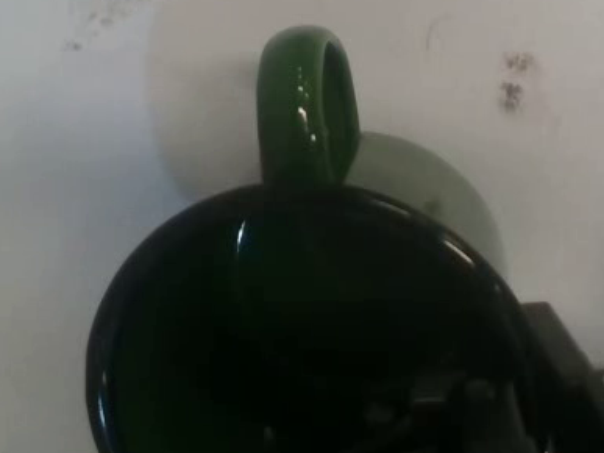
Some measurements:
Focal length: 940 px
pixel (58, 52) range from camera (cm) ... 25.3
pixel (508, 135) z-depth (cm) ... 23.4
viewer distance to pixel (250, 181) (cm) ... 25.0
Euclidean distance pixel (567, 41) to pixel (522, 144) (cm) ... 2.7
pixel (567, 41) observed depth (cm) ... 22.7
